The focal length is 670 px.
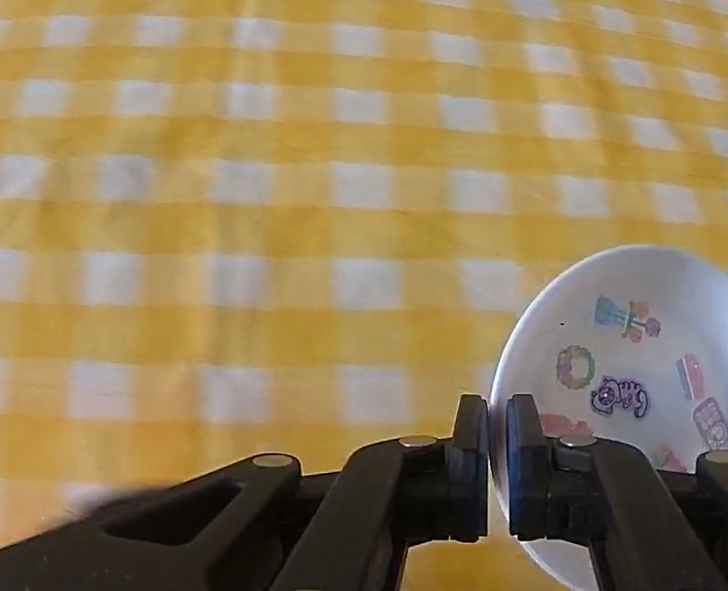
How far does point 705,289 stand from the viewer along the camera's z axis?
0.549 feet

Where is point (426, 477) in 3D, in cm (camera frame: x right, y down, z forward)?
(0.9, 3.0, 10.7)

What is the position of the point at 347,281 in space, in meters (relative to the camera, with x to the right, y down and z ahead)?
(-0.008, -0.007, 0.326)

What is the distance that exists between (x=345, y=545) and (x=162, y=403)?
231 mm

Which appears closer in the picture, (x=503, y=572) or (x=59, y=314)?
(x=503, y=572)

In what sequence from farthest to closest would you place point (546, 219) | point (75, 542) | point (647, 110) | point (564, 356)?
point (647, 110)
point (546, 219)
point (564, 356)
point (75, 542)

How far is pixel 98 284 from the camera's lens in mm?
307

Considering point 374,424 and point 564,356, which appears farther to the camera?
point 374,424

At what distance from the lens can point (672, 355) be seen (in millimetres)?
169

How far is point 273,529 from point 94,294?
248 mm

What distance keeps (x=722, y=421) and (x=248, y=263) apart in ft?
0.743

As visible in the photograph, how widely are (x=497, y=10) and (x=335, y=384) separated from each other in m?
0.289

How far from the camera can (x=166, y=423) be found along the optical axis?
0.934ft

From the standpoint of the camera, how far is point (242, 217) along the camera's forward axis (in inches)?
13.11

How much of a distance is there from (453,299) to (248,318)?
0.100 meters

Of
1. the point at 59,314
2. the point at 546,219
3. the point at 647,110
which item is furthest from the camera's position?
the point at 647,110

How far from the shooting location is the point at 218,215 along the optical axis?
33.2 centimetres

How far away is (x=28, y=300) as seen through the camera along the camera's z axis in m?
0.298

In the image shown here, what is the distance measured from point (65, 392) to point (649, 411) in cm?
24.3

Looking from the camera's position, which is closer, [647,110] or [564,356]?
[564,356]

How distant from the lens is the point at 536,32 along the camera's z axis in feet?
1.400

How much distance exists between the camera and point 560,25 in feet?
1.427

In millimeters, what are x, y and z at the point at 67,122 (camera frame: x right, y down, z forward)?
(-170, -92, 343)
